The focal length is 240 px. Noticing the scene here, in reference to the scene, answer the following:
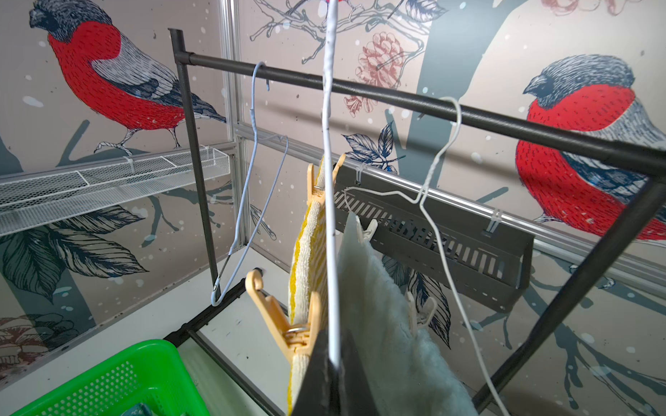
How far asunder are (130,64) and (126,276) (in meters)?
0.51

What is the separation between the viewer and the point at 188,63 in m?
0.40

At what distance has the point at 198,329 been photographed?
0.63 meters

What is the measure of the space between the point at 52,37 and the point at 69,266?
1.476 feet

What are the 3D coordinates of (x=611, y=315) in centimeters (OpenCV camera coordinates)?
(48.3, 17.3, 42.0)

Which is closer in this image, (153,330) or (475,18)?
(475,18)

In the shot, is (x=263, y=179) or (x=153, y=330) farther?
(x=263, y=179)

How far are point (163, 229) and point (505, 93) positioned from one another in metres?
0.89

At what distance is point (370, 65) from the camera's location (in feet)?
1.71

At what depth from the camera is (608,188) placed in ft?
1.23

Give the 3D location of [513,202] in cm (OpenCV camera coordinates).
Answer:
(33.9, -1.0, 45.4)

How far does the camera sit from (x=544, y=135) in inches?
7.94

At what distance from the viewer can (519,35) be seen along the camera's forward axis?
37.9 cm

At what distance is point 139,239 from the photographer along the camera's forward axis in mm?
676

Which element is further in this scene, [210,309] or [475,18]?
[210,309]

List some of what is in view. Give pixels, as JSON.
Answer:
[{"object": "light-blue towel", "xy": [394, 325]}]

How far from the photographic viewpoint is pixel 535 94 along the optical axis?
1.280ft

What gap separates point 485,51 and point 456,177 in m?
0.21
